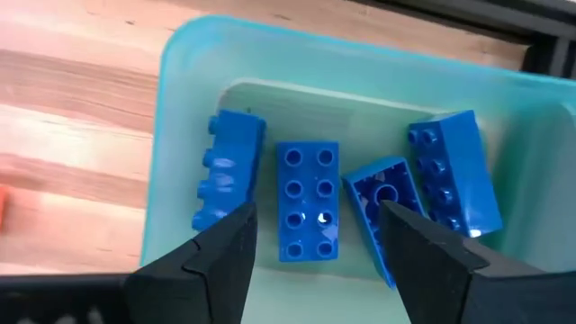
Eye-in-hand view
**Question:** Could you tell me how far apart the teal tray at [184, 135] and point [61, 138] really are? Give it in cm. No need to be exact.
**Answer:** 7cm

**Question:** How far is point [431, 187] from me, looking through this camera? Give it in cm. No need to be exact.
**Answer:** 17cm

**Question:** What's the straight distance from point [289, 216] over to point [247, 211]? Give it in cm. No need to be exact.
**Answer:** 6cm

